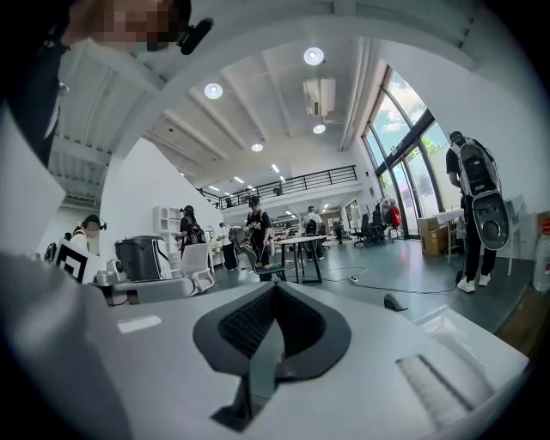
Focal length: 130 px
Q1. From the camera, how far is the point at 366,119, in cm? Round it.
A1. 333 cm

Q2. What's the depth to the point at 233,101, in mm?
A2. 3874 mm

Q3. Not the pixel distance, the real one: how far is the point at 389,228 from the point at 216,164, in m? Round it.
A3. 9.05 m

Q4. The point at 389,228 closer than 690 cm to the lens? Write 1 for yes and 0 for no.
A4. 1

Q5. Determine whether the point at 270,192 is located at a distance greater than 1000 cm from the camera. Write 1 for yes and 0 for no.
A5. 0

